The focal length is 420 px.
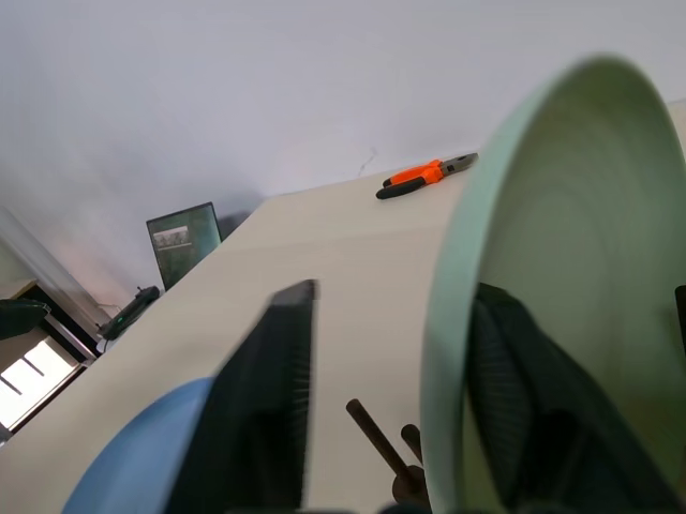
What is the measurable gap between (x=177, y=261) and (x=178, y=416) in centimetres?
72.8

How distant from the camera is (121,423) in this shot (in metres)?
0.477

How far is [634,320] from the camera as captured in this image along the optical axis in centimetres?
16.7

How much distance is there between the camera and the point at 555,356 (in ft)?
0.225

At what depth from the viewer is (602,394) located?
0.066m

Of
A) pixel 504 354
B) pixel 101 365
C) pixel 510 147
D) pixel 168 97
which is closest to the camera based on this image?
pixel 504 354

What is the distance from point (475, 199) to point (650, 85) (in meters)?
0.110

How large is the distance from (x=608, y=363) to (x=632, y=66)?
107 mm

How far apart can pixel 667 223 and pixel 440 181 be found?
421 millimetres

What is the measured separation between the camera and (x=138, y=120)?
96.6 cm

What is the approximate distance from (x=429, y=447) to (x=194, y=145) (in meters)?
0.947

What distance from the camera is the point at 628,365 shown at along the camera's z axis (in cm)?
16.3

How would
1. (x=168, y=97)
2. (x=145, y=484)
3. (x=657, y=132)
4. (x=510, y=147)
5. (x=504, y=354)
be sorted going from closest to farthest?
1. (x=504, y=354)
2. (x=510, y=147)
3. (x=657, y=132)
4. (x=145, y=484)
5. (x=168, y=97)

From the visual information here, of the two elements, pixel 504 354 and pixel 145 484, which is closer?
pixel 504 354

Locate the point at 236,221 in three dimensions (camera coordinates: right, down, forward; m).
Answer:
(-0.246, -0.089, 1.031)

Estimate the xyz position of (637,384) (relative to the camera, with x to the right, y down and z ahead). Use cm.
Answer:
(11.5, 4.9, 16.1)

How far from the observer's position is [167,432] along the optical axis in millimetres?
411

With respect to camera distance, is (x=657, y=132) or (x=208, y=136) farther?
(x=208, y=136)

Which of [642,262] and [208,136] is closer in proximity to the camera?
[642,262]

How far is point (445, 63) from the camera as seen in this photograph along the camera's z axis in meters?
0.549

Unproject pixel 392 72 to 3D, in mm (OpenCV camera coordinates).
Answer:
(78, -262, 594)

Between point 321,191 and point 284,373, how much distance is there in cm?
72.7

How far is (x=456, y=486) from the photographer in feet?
0.264
